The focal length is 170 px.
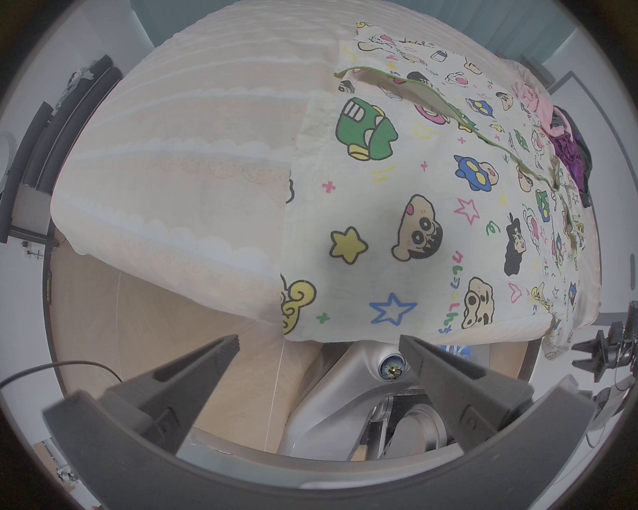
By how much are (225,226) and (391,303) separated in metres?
0.122

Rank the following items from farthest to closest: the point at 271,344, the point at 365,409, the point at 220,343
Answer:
1. the point at 271,344
2. the point at 365,409
3. the point at 220,343

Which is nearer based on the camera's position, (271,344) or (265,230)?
(265,230)

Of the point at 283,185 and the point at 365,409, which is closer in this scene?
the point at 283,185

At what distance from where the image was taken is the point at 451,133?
118 mm

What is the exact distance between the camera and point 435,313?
0.350ft

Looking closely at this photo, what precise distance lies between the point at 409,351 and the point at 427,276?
0.053 meters

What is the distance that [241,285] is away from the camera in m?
0.111

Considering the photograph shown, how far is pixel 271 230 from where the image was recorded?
0.351 feet

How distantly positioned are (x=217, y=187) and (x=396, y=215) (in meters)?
0.127

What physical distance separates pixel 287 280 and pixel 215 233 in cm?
5.9

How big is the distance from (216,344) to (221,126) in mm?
168

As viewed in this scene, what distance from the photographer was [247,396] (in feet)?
1.627

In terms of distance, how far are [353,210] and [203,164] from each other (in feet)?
0.395

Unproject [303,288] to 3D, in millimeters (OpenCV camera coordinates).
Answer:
(-10, 21, 106)

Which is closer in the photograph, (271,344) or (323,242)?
(323,242)

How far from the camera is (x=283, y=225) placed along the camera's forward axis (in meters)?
0.107

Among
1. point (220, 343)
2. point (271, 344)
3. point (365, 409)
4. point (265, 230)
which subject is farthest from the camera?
point (271, 344)

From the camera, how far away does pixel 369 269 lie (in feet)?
0.349

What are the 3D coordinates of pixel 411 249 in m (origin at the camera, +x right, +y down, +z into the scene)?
(0.063, -0.004, 0.108)

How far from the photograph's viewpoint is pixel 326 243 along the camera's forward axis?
107 millimetres

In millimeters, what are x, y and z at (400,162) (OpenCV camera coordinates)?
(61, -70, 113)

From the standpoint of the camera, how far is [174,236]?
106 mm
